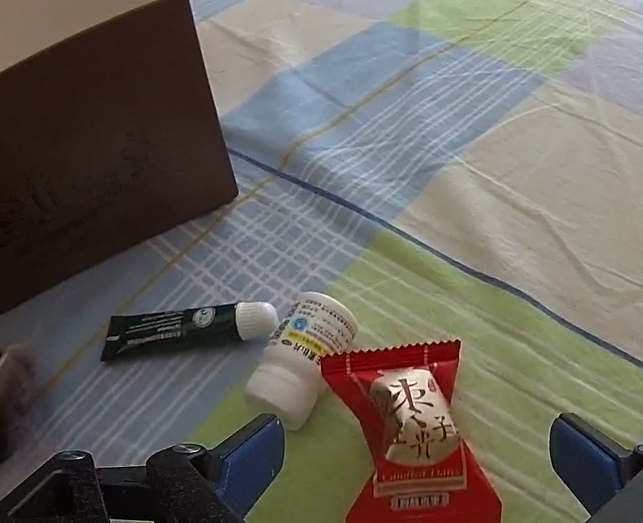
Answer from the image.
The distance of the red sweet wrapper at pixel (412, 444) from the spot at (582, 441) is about 6 cm.
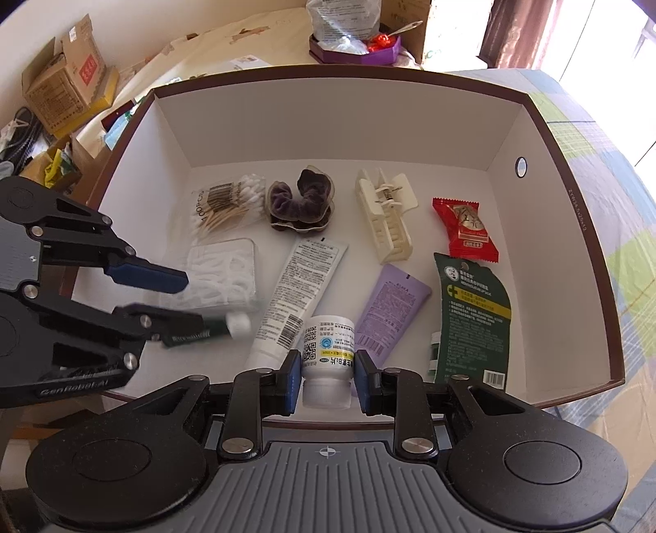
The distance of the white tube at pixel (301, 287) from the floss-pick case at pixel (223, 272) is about 6 cm.
